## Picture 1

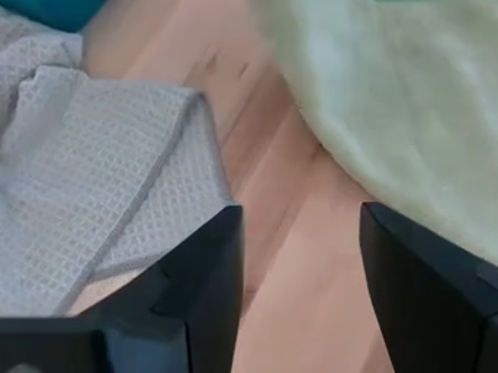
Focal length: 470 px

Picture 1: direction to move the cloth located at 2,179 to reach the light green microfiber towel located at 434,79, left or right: right
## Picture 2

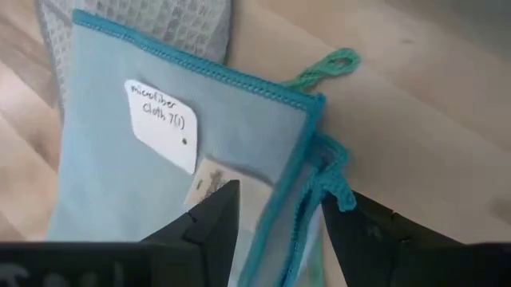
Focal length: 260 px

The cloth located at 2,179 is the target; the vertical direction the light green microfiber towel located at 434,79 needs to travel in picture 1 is down.
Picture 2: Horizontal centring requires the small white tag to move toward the right.
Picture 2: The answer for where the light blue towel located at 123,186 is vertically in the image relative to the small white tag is down.
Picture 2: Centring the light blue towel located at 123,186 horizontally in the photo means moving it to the right.
